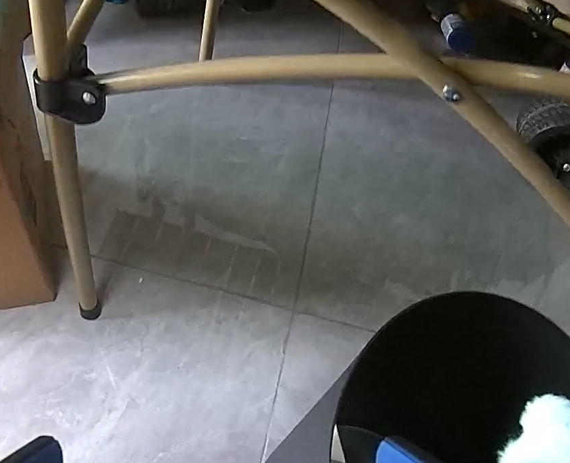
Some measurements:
> distance camera pixel (379,343)
Give it in centimetres.
About 27.8 centimetres.
> Estimate depth: pixel (93,384). Give it in centimetres.
About 47.4 centimetres.
> quick q: pixel (342,115) under 50 centimetres from the cam? Answer yes or no.
No.
> What depth does the camera see pixel (448,260) at, in centimetres?
About 67.5 centimetres.
> Distance of pixel (43,152) from the lens, in centimetres?
About 63.0 centimetres.
> Tell me which of pixel (75,38) and pixel (346,100) is more distant from the lens.
Pixel (346,100).
> dist pixel (75,38) to pixel (342,115), in centimetres?
About 55.5 centimetres.
